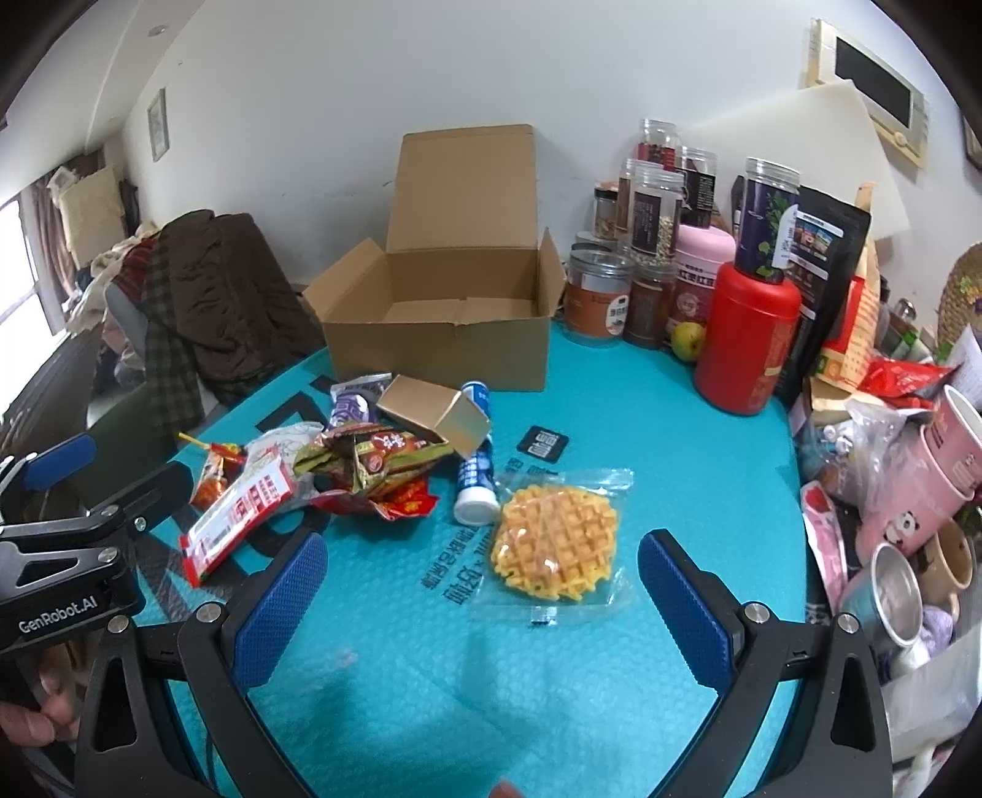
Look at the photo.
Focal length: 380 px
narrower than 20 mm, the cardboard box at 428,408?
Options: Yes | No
No
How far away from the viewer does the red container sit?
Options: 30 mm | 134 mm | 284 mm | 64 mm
284 mm
